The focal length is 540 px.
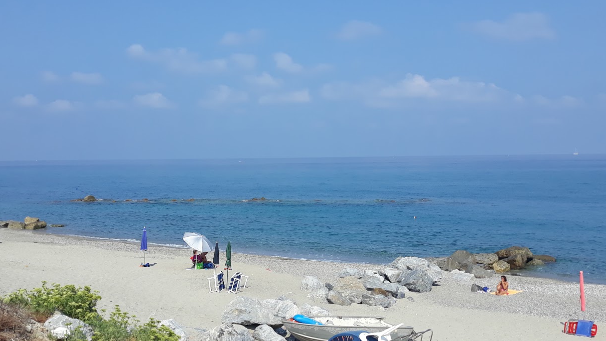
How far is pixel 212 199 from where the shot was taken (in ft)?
250

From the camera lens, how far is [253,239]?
41876mm

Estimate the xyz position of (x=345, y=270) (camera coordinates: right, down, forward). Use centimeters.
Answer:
(202, 480, 2567)

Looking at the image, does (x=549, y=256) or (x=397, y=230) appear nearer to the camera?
(x=549, y=256)

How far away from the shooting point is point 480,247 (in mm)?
39421

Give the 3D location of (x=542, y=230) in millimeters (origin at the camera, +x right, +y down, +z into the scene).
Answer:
(20599, 5201, 46995)

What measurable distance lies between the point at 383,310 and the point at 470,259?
1487cm

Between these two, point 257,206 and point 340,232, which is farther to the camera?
point 257,206

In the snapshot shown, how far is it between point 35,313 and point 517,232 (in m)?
43.9

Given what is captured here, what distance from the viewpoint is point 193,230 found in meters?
45.8

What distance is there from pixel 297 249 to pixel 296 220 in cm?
1509

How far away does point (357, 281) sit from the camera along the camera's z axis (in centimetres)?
2201

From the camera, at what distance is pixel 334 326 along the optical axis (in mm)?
14604

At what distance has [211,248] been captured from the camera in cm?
2403

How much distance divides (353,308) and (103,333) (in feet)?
42.2

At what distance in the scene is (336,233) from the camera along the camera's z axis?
44597 mm

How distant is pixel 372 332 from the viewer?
13.3 metres

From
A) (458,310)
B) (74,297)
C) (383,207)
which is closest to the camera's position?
(74,297)

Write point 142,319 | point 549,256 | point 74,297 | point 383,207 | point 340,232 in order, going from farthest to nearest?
point 383,207
point 340,232
point 549,256
point 142,319
point 74,297

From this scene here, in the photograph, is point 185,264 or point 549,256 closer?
point 185,264

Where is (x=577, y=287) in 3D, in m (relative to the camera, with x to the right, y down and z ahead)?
(13.49, 5.76, 26.84)

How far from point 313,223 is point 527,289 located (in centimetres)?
2683

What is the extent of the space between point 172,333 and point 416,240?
115 ft
